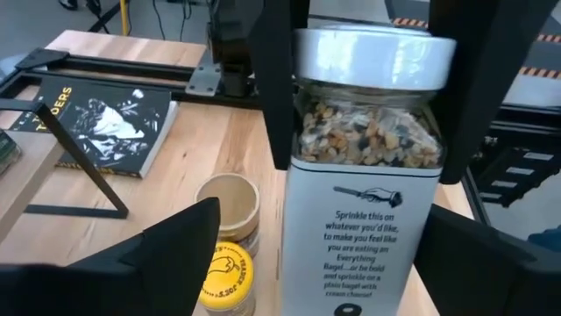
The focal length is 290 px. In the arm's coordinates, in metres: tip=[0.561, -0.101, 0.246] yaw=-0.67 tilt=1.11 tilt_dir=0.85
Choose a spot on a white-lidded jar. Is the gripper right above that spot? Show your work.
White-lidded jar: pixel (372, 167)
Where the gripper would land: (309, 210)
Error right in the image ≈ 0.010 m
Error up in the image ≈ -0.013 m (as if seen from straight overhead; perspective puts the point's pixel above the landing spot)
Image right, in the arm's axes = (cos(yaw), sin(yaw)) = (cos(-0.67), sin(-0.67)) = (0.784, -0.621)
Image up, in the arm's axes = (-sin(yaw), cos(yaw)) = (0.621, 0.784)
Move = error right × image right + error up × image up = 0.010 × (0.784, -0.621) + (-0.013) × (0.621, 0.784) = (0.000, -0.016) m
Target = tip + move = (0.561, -0.101) + (0.000, -0.016) = (0.561, -0.117) m
Distance to move = √(0.000² + (-0.016)²) = 0.016 m
Lined up (within 0.02 m)? 0.016 < 0.02, so yes
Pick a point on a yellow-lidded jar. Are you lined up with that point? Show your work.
Yellow-lidded jar: pixel (223, 275)
Where the gripper would land: (309, 210)
Error right in the image ≈ -0.044 m
Error up in the image ≈ 0.022 m (as if seen from straight overhead; perspective puts the point's pixel below the landing spot)
Image right, in the arm's axes = (cos(yaw), sin(yaw)) = (cos(-0.67), sin(-0.67)) = (0.784, -0.621)
Image up, in the arm's axes = (-sin(yaw), cos(yaw)) = (0.621, 0.784)
Move = error right × image right + error up × image up = -0.044 × (0.784, -0.621) + 0.022 × (0.621, 0.784) = (-0.021, 0.045) m
Target = tip + move = (0.561, -0.101) + (-0.021, 0.045) = (0.540, -0.056) m
Distance to move = √((-0.021)² + 0.045²) = 0.050 m
Lined up (within 0.02 m)? 0.050 ≥ 0.02, so no
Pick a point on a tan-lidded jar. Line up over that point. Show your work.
Tan-lidded jar: pixel (230, 203)
Where the gripper would land: (309, 210)
Error right in the image ≈ -0.046 m
Error up in the image ≈ 0.084 m
Image right, in the arm's axes = (cos(yaw), sin(yaw)) = (cos(-0.67), sin(-0.67)) = (0.784, -0.621)
Image up, in the arm's axes = (-sin(yaw), cos(yaw)) = (0.621, 0.784)
Move = error right × image right + error up × image up = -0.046 × (0.784, -0.621) + 0.084 × (0.621, 0.784) = (0.016, 0.094) m
Target = tip + move = (0.561, -0.101) + (0.016, 0.094) = (0.577, -0.007) m
Distance to move = √(0.016² + 0.094²) = 0.095 m
Lined up to begin with (within 0.02 m)? 0.095 ≥ 0.02, so no
